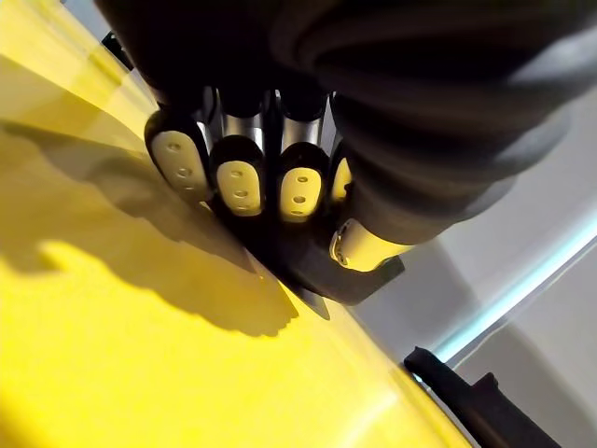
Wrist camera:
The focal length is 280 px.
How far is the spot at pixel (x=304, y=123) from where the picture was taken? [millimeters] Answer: 96
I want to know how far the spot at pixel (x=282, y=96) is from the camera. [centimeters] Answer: 8.6
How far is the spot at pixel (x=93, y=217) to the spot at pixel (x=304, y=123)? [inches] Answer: 2.6
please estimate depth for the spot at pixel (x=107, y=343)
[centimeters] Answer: 4.6
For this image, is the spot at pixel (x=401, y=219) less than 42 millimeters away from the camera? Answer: no
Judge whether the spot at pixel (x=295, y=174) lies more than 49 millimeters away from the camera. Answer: yes
